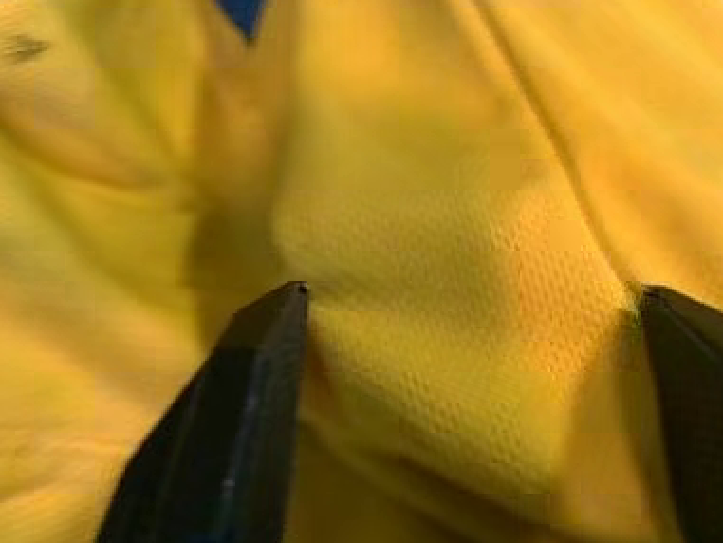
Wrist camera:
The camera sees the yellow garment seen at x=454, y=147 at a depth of 11 cm.
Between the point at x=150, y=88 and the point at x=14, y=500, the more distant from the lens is the point at x=150, y=88.
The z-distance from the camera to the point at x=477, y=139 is 11 cm.
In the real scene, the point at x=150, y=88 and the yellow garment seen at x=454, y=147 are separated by 6 cm, point to point.
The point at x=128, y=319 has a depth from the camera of 12 cm.
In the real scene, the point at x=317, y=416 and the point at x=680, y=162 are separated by 7 cm, point to point.
